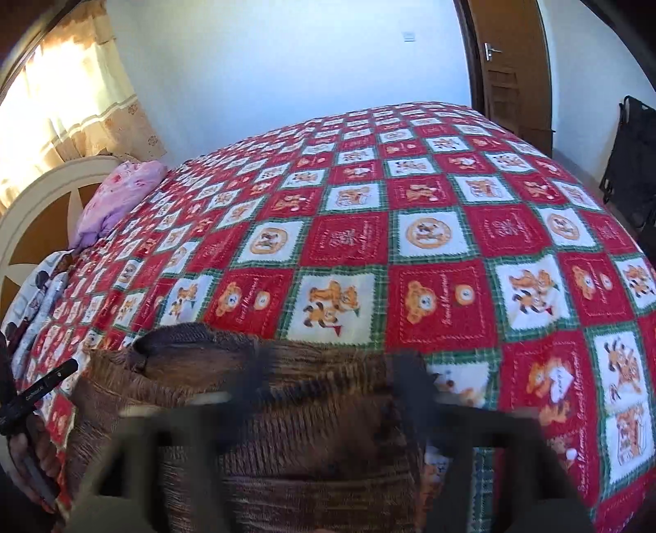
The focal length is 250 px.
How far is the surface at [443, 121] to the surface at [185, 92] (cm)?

220.5 cm.

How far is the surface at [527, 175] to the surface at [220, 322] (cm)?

48.7 cm.

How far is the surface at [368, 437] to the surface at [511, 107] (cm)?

218.6 cm.

